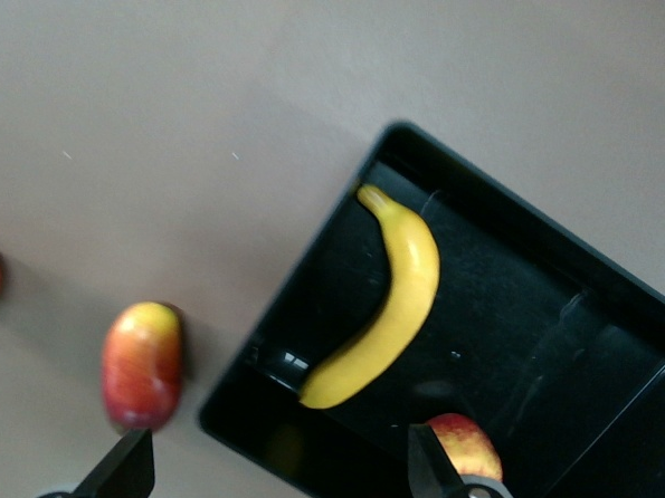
Relative to the tray seen at [531, 335], the gripper is on the left.
Left/right direction to push the tray seen at [531, 335] to the banana: left.
As viewed by the camera, the apple sits, relative to the gripper fingers, on the right.
For the banana versus the apple in the camera frame, the vertical direction is up.
